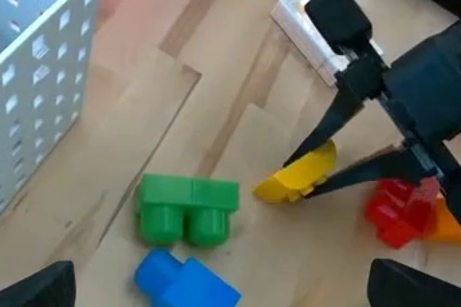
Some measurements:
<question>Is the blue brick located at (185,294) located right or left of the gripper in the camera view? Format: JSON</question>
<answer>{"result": "left"}</answer>
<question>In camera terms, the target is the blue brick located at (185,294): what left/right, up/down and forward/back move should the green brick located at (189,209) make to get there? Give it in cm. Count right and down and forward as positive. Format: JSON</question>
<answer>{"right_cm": -0.3, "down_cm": 4.7, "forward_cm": -2.8}</answer>
